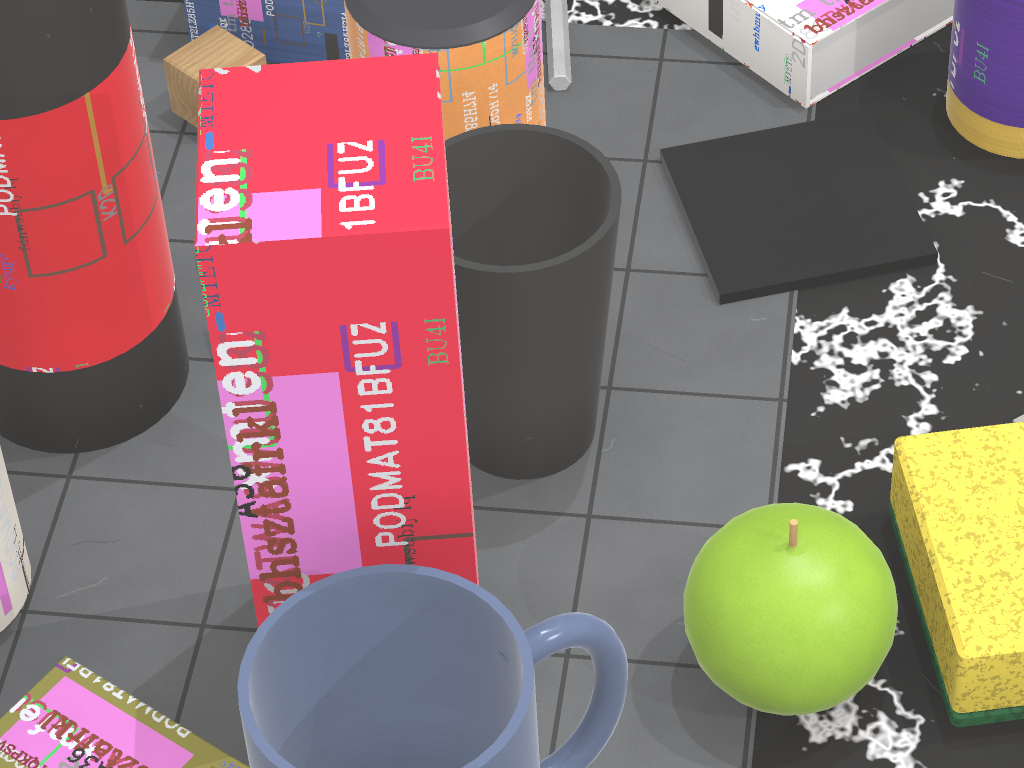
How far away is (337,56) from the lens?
110.6cm

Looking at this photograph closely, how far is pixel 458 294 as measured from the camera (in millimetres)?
892

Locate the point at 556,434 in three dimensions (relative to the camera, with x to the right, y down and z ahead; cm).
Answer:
(1.5, 1.7, 94.5)

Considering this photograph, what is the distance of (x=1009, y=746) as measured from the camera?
877mm

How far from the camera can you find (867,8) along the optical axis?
3.537ft

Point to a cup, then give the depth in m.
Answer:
(534, 307), 0.891 m

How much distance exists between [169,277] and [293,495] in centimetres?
18.5

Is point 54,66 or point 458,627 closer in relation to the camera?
point 458,627

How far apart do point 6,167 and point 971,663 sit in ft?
1.090

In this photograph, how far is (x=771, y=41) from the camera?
3.553ft

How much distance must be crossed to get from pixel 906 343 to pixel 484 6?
19.2 centimetres

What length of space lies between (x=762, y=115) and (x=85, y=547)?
31.5 centimetres

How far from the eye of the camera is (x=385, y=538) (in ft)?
2.682

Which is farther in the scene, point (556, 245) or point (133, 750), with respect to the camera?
point (556, 245)

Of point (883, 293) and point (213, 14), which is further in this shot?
point (213, 14)

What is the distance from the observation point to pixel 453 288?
0.748 metres

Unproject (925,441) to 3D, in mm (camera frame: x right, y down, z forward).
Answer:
(133, 18, 916)

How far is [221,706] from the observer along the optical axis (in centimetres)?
89.9
